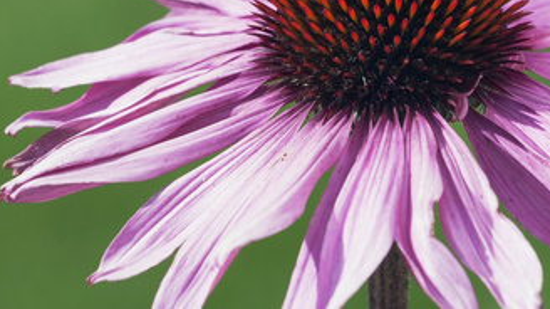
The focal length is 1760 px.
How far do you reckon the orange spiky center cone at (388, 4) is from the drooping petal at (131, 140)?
about 3.8 centimetres
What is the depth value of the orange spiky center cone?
about 22.4 centimetres
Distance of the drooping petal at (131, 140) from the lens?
about 21.2 centimetres
